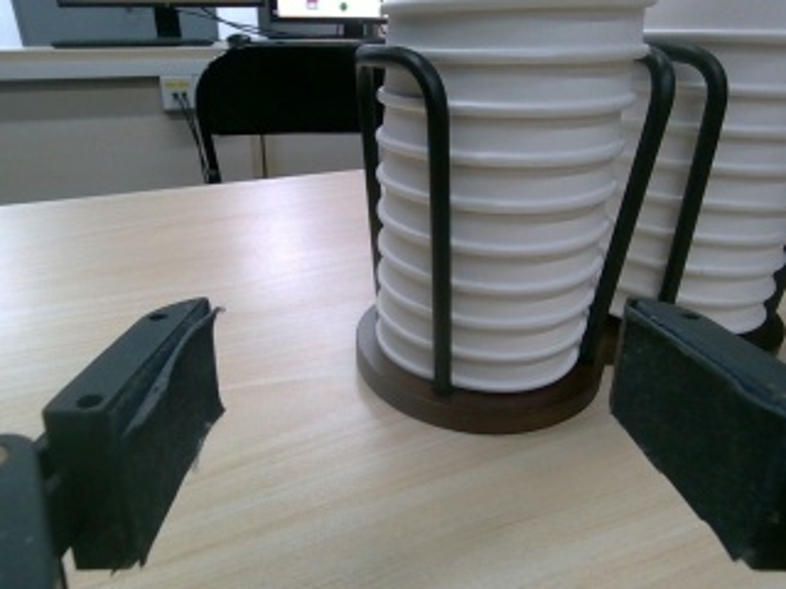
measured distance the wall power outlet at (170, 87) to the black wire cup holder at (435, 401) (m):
1.386
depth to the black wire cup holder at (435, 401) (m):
0.198
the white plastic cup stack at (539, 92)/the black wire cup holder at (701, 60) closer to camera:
white plastic cup stack
